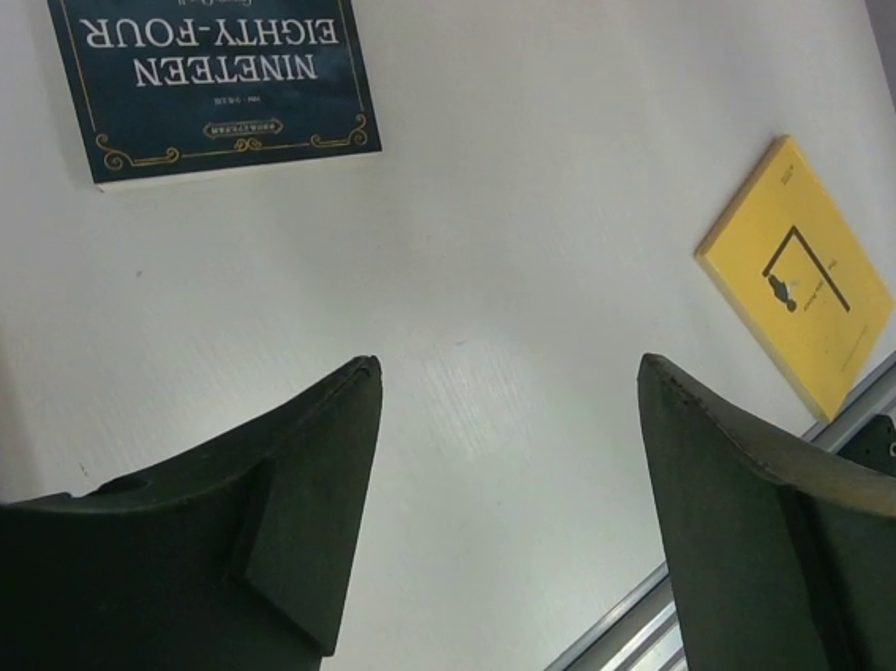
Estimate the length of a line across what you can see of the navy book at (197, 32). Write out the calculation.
Real span ≈ 14.4 cm
Edges: (61, 50), (353, 13)
Apparent span = sqrt((353 - 61)^2 + (50 - 13)^2) = 294 px
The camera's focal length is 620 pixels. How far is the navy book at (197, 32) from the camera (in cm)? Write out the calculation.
Distance from the camera = focal length * real span / apparent span = 620 * 14.4 / 294 = 30.4 cm
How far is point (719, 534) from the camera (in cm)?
9.0
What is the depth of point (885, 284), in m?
0.603
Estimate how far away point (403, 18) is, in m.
0.380
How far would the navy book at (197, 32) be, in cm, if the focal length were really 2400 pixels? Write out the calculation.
Distance from the camera = focal length * real span / apparent span = 2400 * 14.4 / 294 = 117.6 cm
